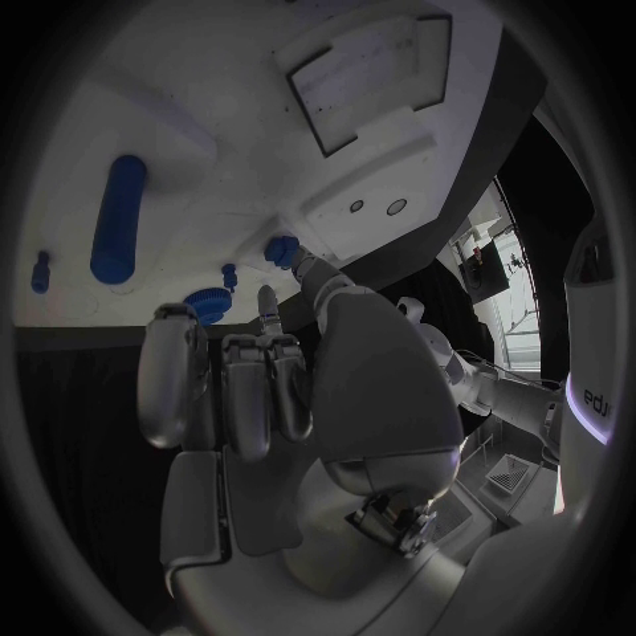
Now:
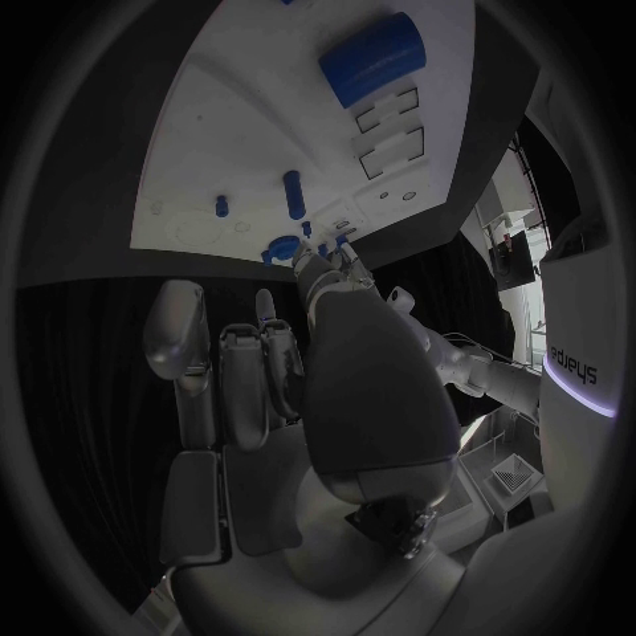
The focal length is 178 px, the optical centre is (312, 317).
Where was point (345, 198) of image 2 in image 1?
[287, 215]
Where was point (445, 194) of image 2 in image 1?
[439, 207]
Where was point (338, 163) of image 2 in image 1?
[253, 129]
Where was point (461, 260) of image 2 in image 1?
[433, 280]
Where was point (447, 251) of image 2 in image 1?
[418, 273]
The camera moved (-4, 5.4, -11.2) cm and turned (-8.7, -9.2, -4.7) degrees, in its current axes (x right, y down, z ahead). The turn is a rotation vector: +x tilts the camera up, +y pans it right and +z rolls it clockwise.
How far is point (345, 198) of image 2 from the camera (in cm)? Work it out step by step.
Same point in image 1: (287, 215)
Lens distortion: too large to triangulate
Depth by eye ≈ 23.0 cm
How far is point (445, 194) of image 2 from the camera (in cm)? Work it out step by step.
Same point in image 1: (439, 207)
Lens distortion: too large to triangulate
Depth by eye ≈ 24.4 cm
